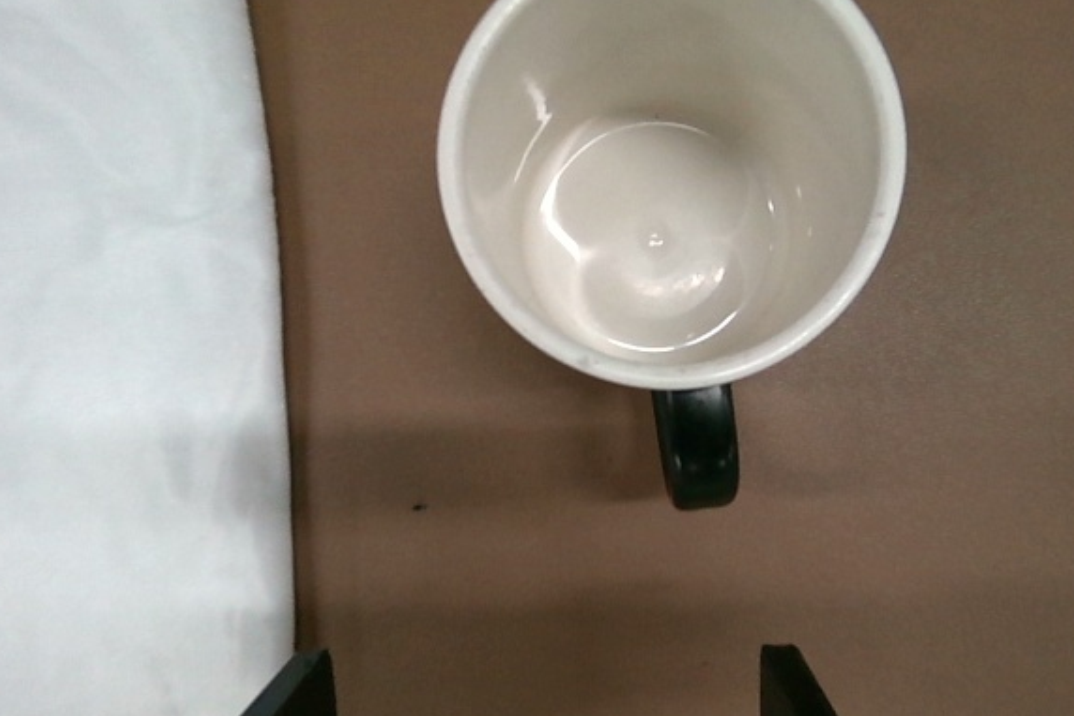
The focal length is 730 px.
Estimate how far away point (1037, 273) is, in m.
0.222
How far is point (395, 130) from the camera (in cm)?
23.8
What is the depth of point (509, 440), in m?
0.236
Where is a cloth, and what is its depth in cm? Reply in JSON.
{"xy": [143, 606], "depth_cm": 23.6}
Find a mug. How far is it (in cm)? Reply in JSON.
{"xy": [673, 126], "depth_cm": 22.8}
